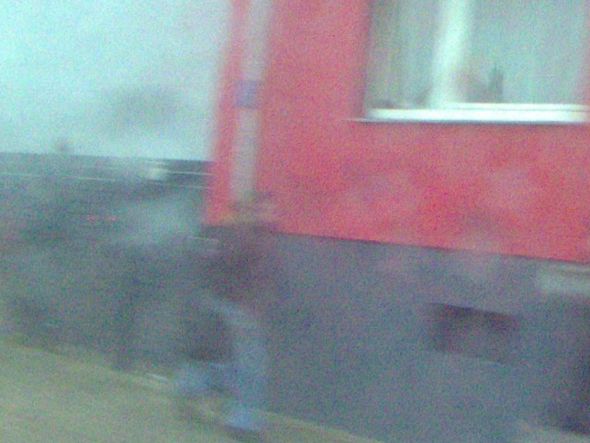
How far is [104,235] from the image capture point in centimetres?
830

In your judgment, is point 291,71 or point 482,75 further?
point 291,71

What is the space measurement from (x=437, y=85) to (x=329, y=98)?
86cm

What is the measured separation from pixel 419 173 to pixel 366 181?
0.45 meters

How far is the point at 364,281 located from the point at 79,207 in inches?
133

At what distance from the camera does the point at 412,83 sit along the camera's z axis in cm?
696

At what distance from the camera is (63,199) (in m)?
8.69

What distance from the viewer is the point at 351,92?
6.51 meters

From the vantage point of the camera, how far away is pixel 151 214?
25.7ft

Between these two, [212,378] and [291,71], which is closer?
[212,378]

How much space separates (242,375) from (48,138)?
24.9ft

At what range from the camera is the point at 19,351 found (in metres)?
8.40

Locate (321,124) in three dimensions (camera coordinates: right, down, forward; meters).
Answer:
(0.21, -0.72, 6.67)

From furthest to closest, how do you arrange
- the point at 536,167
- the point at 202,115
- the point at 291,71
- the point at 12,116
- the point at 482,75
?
the point at 202,115, the point at 12,116, the point at 291,71, the point at 482,75, the point at 536,167

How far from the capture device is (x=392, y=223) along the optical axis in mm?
6218

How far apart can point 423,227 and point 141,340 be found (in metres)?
3.07

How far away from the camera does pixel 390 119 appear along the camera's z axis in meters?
6.51

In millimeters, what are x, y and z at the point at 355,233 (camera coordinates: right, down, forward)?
(457, 85, 6400)

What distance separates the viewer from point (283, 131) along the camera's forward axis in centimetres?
688

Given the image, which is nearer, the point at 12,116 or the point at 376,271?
the point at 376,271

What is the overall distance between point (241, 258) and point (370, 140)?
1335 millimetres

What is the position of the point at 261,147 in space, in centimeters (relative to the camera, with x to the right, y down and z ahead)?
(-25, -56, 698)

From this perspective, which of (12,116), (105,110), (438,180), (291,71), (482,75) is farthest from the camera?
(105,110)
